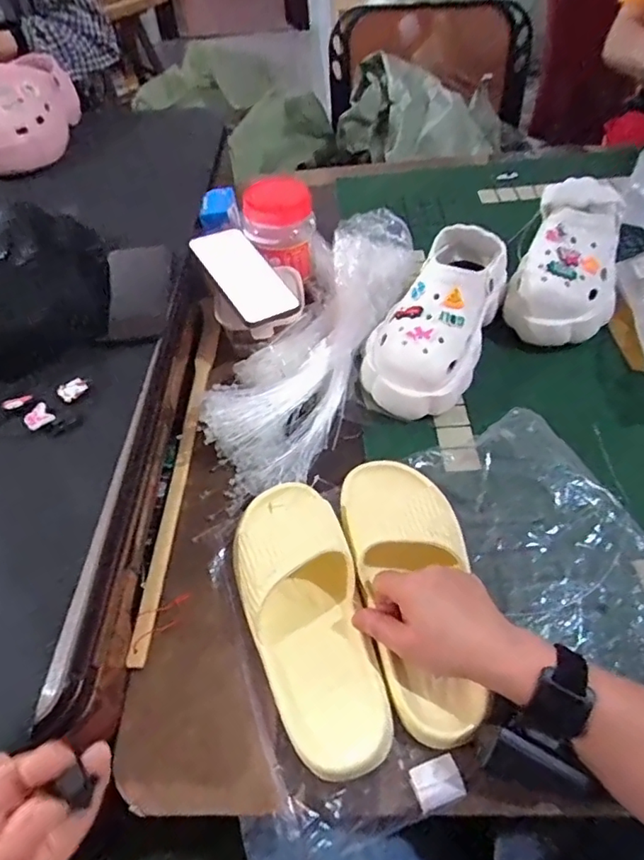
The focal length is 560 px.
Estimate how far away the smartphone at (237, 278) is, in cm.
68.9
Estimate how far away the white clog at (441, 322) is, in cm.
66.2
